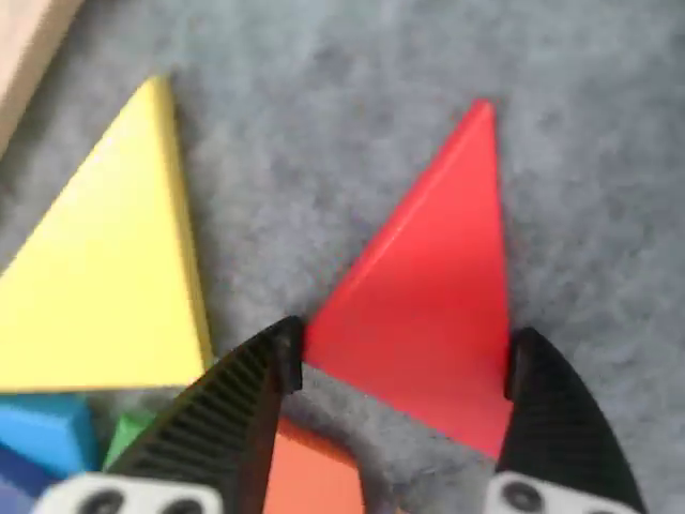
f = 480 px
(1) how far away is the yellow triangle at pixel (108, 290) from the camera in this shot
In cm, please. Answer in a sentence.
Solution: The yellow triangle at pixel (108, 290) sits about 11.2 centimeters away.
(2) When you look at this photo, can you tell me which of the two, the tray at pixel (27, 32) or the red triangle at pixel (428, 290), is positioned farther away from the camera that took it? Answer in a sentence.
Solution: The red triangle, it's more distant.
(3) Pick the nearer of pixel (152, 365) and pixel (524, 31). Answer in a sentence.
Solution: Pixel (524, 31) is nearer.
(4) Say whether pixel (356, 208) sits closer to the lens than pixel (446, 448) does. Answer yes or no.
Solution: Yes
